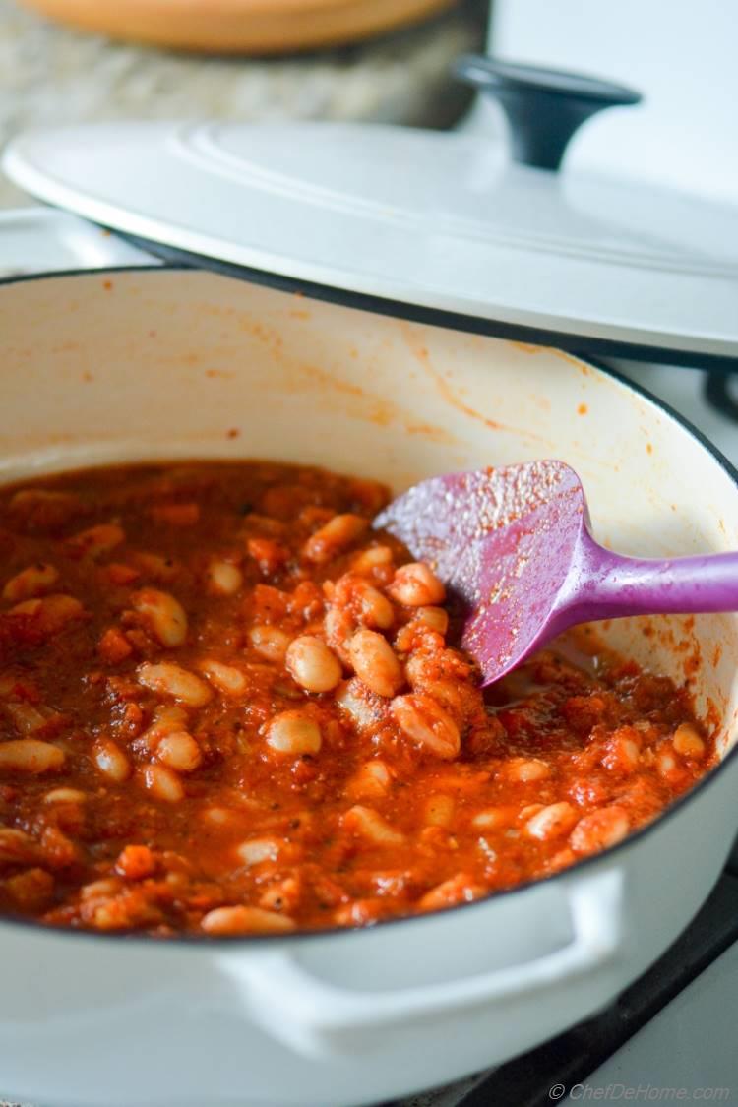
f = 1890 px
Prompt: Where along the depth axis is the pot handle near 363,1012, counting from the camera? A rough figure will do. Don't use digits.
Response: Thirty centimetres

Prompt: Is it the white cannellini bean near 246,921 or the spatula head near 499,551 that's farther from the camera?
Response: The spatula head

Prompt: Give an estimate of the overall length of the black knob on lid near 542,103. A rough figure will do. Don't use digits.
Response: Five centimetres

